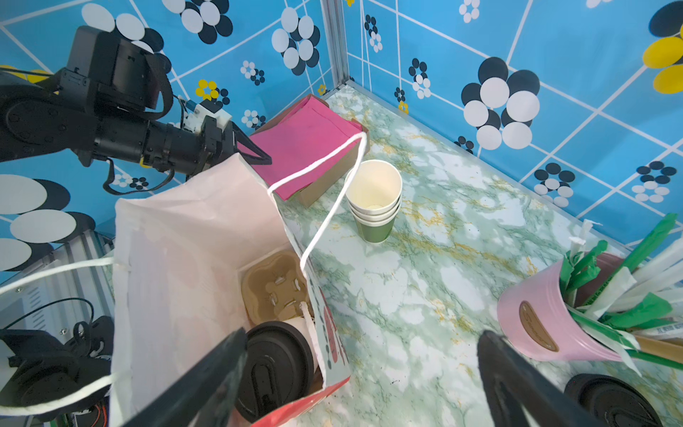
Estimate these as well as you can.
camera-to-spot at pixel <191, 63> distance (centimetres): 49.0
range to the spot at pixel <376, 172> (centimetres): 38.1
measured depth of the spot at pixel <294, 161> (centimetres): 50.8
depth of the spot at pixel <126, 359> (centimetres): 15.6
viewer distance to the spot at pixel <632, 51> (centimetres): 31.3
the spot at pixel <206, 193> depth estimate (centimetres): 23.9
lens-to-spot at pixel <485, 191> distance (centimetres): 50.8
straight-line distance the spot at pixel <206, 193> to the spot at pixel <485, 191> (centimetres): 50.4
